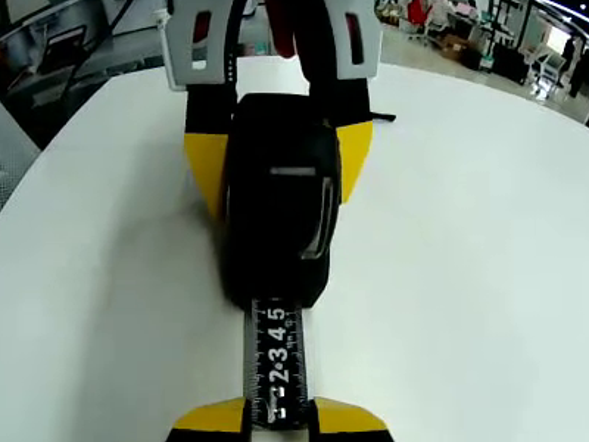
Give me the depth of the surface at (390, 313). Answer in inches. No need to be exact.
roughly 6 inches
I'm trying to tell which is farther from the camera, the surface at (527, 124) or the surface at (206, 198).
the surface at (527, 124)
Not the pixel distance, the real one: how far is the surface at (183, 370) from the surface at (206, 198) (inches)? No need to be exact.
roughly 3 inches
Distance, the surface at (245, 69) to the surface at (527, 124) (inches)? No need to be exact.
roughly 18 inches
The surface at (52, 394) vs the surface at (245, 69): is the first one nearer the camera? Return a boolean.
true
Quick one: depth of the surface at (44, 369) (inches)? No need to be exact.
roughly 5 inches
